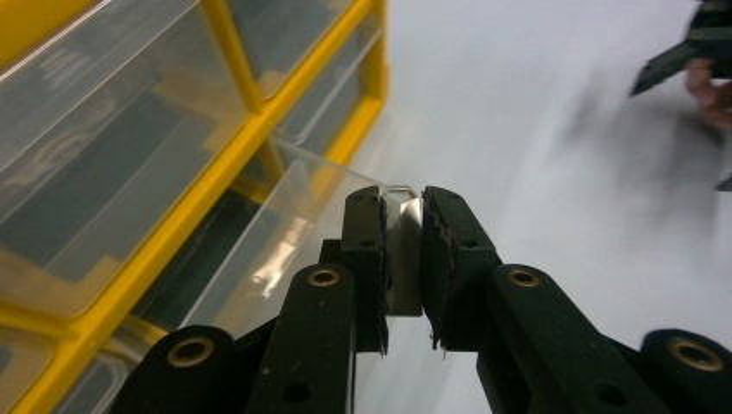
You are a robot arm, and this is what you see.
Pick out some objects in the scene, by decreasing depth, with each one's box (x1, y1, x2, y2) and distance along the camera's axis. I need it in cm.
- clear plastic drawer: [274, 16, 382, 154]; 26.4 cm
- clear plastic drawer: [183, 143, 376, 336]; 21.0 cm
- clear plastic drawer: [228, 0, 352, 97]; 17.8 cm
- clear plastic drawer: [54, 352, 131, 414]; 14.8 cm
- yellow drawer organizer: [0, 0, 388, 412]; 12.6 cm
- clear plastic drawer: [0, 0, 245, 316]; 12.1 cm

